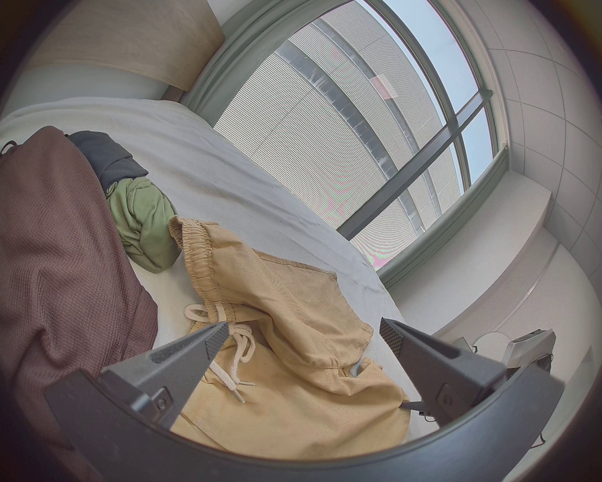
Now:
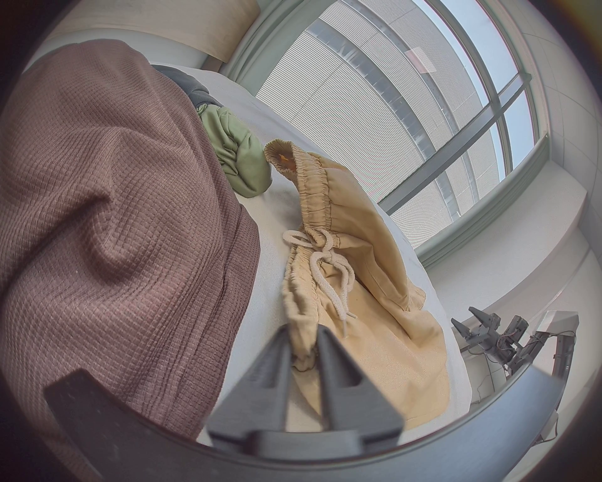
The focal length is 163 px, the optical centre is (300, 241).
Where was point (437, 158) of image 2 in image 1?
[398, 178]
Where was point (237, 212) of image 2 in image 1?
[136, 300]
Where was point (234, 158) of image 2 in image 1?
[138, 239]
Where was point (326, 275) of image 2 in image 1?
[225, 347]
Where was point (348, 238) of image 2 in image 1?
[245, 311]
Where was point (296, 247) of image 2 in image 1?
[195, 322]
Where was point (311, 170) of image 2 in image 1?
[198, 255]
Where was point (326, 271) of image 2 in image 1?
[225, 343]
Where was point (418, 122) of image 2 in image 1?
[381, 145]
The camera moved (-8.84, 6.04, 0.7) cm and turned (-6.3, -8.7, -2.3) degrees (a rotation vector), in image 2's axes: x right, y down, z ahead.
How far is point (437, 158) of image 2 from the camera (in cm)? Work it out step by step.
Same point in image 1: (398, 178)
Lens distortion: too large to triangulate
Estimated depth ≈ 103.8 cm
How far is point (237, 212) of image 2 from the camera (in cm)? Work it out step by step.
Same point in image 1: (136, 300)
Lens distortion: too large to triangulate
Estimated depth ≈ 12.9 cm
